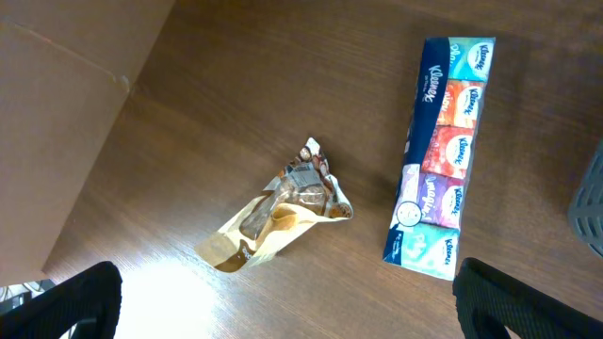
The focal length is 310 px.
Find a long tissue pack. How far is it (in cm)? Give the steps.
Location: (421, 246)
Opposite edges: (417, 271), (458, 37)
Size in pixels = √((458 − 417)² + (271 − 37)²) = 238 px
Physical size ≈ 26.3 cm
Distance from the camera = focal length × physical size ÷ size in pixels = 310 × 26.3 ÷ 238 = 34.3 cm
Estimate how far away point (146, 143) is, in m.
0.531
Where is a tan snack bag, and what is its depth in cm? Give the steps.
Location: (302, 199)
Opposite edges: (231, 272), (332, 175)
Size in pixels = √((332 − 231)² + (272 − 175)²) = 140 px
Physical size ≈ 17.9 cm
Distance from the camera = focal length × physical size ÷ size in pixels = 310 × 17.9 ÷ 140 = 39.6 cm
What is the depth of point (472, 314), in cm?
8.4
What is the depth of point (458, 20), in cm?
40.2
